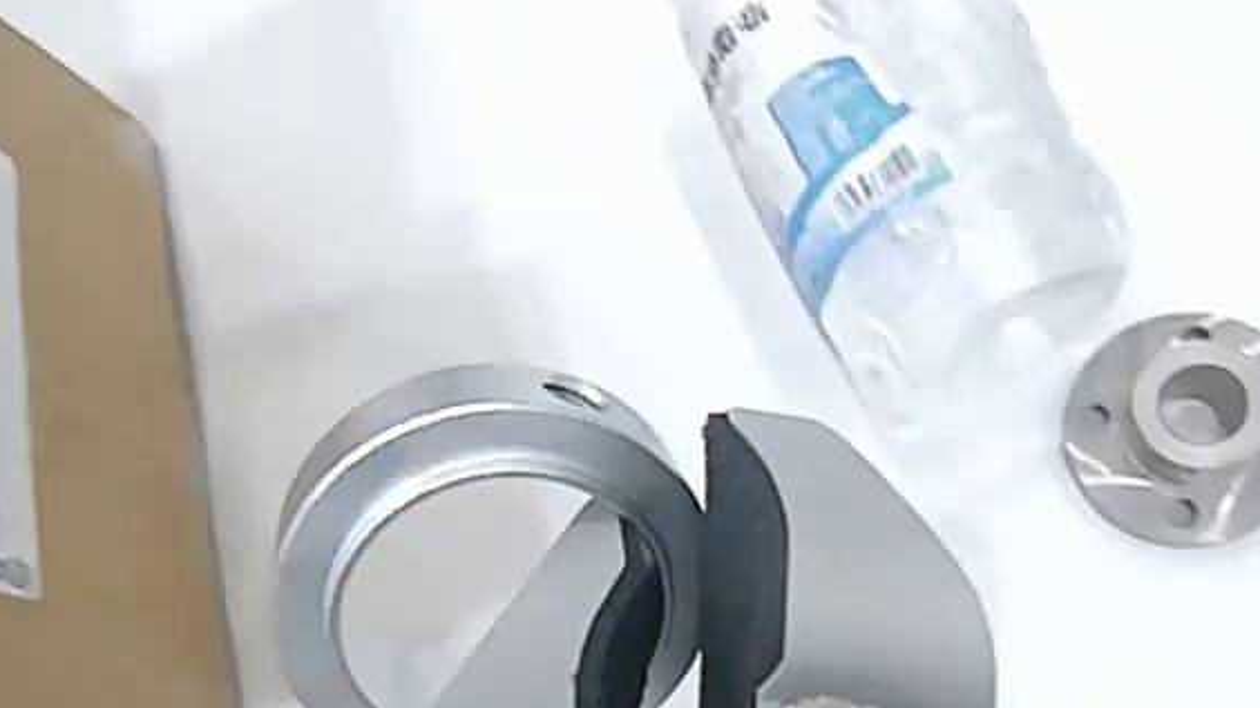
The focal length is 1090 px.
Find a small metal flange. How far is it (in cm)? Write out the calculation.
Position in the image: (1194, 412)
Endpoints: (1189, 313), (1189, 548)
Span in pixels = 548 - 313 = 235 px
True span ≈ 5.4 cm
Depth = focal length * true span / span in pixels = 1090 * 5.4 / 235 = 25.0 cm
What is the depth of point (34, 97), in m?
0.307
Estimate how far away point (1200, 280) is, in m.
0.264
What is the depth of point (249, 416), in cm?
33.1
